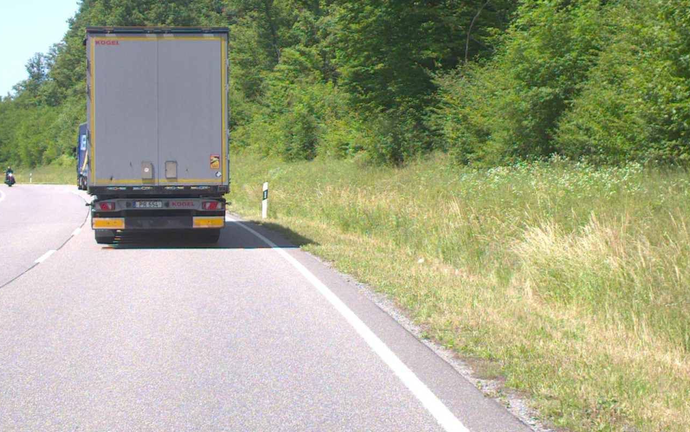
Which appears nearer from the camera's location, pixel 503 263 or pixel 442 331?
pixel 442 331

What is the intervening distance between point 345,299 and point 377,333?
372 centimetres

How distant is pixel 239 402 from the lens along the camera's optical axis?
1180 centimetres

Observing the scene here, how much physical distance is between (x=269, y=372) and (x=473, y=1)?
202 feet

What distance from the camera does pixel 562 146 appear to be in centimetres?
4782

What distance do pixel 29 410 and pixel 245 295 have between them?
9681 millimetres

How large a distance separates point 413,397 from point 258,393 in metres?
1.02

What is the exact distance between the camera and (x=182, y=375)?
13.1 meters

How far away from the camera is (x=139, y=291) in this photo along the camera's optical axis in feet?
71.7

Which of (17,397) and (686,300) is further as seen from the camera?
(686,300)

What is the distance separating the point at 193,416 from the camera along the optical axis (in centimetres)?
1118

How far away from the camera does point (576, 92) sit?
45.3 meters

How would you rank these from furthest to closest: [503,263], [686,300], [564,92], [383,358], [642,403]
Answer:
[564,92]
[503,263]
[686,300]
[383,358]
[642,403]

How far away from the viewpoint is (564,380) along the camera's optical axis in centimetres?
1300

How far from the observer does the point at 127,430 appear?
10.5 meters

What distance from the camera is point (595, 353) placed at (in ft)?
48.2

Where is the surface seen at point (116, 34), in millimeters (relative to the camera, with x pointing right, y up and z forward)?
(-3990, 3138, 32219)

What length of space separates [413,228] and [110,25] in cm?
762

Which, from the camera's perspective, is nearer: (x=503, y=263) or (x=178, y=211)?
(x=503, y=263)

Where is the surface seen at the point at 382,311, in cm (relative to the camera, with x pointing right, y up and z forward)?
(38, -97, 1903)

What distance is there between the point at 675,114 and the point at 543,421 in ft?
78.2

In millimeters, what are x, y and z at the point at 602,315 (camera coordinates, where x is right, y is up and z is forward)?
(2598, -995, 18866)

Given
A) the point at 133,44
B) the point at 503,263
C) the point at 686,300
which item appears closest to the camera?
the point at 686,300
